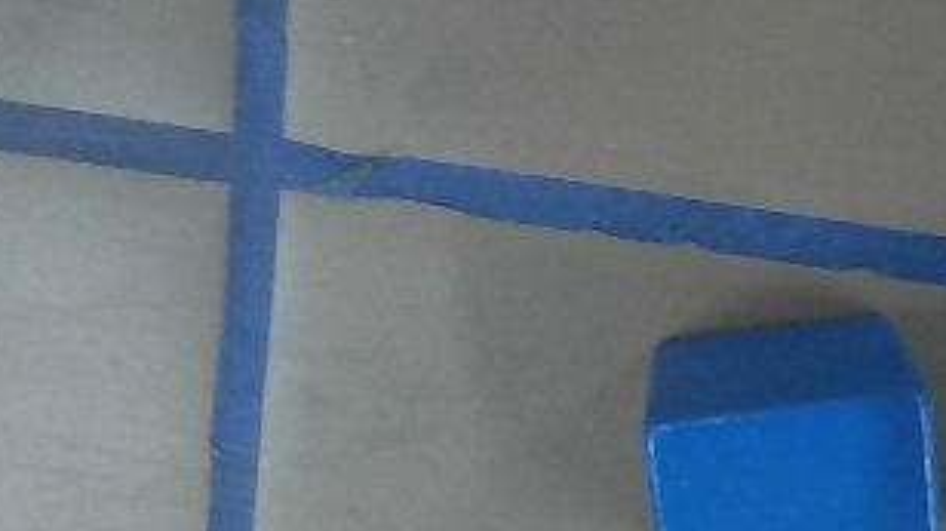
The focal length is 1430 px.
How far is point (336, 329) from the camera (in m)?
0.29
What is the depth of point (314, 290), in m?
0.29
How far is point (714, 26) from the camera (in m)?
0.27
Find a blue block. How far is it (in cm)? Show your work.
Pixel: (790, 455)
Opposite edges: (652, 493), (934, 475)
Size in pixels = sqrt((934 - 652)^2 + (493 - 475)^2) = 283 px
Actual size: about 4.8 cm
Depth = focal length * actual size / size in pixels = 1430 * 4.8 / 283 = 24.3 cm
